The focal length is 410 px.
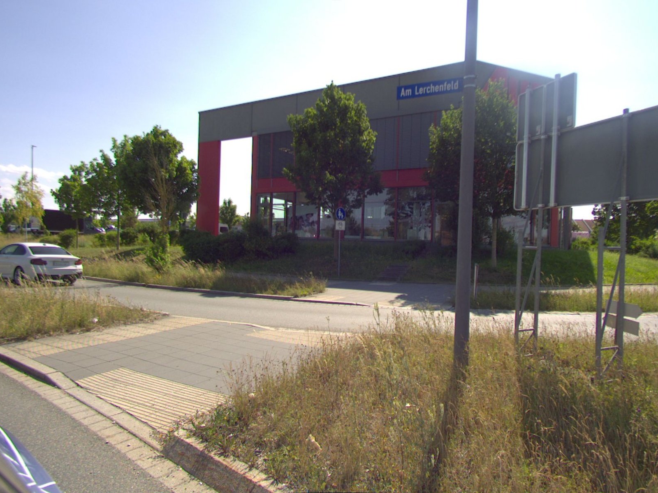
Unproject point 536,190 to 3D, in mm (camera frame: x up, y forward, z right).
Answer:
(707, 5222, 2669)

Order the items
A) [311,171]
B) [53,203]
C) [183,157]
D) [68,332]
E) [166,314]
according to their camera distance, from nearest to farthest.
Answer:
[68,332]
[166,314]
[311,171]
[183,157]
[53,203]

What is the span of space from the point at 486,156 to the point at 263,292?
32.2 feet

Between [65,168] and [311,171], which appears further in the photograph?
[65,168]

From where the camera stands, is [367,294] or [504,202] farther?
[504,202]

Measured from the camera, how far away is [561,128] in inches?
191

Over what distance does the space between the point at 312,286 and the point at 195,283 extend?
4291mm

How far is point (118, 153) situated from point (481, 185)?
25.8 metres

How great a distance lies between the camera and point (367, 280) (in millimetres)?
17651

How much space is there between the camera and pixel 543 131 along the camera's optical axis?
5053 millimetres

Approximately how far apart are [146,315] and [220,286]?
244 inches

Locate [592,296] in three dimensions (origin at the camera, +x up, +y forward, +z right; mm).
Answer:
(-1327, 10957, 7158)

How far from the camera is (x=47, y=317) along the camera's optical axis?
6706 mm

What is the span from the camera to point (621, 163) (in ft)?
13.9

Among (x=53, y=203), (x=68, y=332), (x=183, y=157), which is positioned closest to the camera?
(x=68, y=332)

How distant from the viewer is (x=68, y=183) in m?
32.0

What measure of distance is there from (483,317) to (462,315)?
2.31 feet

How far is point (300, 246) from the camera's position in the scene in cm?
2659

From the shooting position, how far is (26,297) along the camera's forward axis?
296 inches

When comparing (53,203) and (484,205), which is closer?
(484,205)

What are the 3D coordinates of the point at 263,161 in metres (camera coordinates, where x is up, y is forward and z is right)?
(6.45, 32.09, -5.05)

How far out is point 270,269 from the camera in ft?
70.5

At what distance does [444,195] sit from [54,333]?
14.9m
